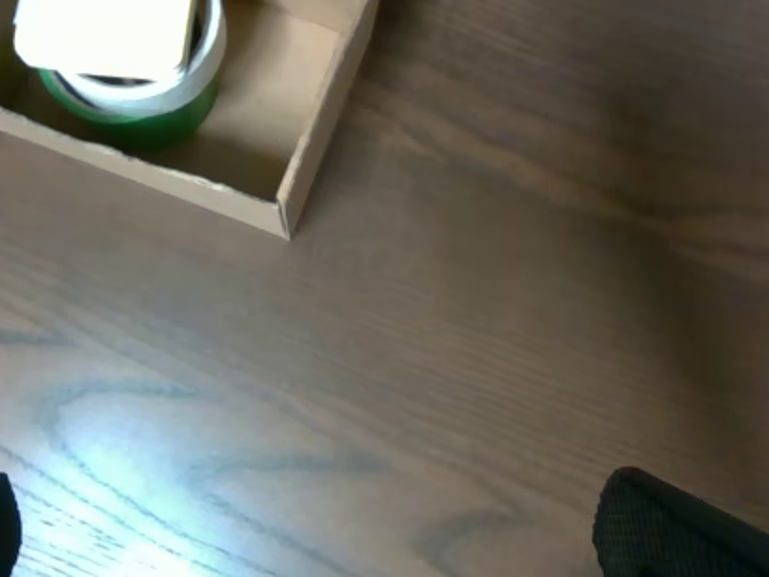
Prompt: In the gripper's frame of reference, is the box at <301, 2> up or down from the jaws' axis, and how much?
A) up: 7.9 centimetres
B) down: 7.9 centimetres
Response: A) up: 7.9 centimetres

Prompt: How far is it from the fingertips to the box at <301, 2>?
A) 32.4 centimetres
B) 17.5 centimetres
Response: A) 32.4 centimetres

